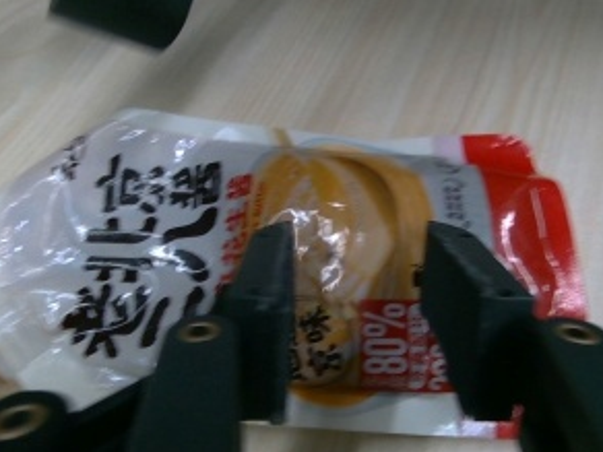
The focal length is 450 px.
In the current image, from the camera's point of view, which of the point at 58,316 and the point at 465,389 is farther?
the point at 58,316

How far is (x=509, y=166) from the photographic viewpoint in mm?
130

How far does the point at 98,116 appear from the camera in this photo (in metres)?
0.157

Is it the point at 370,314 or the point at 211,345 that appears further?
the point at 370,314

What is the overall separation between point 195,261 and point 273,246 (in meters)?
0.041

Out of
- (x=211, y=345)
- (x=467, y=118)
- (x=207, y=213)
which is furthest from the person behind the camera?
(x=467, y=118)

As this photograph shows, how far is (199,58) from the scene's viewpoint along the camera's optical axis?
0.561 feet

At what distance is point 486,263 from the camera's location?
7.7cm

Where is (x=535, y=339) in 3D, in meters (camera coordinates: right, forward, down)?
(0.035, 0.065, 0.017)

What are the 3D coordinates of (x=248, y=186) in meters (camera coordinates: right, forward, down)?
(-0.015, 0.130, -0.011)

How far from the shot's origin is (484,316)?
0.225ft

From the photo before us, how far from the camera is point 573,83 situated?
0.572 ft

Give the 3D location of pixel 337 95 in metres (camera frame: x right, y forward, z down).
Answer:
(0.014, 0.166, -0.048)

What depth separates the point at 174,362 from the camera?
0.199 feet

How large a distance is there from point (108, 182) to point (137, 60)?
0.061 m

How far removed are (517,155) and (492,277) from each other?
0.251 feet

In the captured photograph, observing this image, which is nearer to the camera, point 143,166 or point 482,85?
point 143,166

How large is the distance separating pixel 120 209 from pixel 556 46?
0.182 metres

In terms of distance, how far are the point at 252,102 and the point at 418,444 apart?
12.2cm

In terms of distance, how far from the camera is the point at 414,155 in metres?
0.138

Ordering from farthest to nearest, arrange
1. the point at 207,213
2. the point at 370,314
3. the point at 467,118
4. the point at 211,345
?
the point at 467,118 > the point at 207,213 > the point at 370,314 > the point at 211,345

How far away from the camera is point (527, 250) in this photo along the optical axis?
0.364 ft
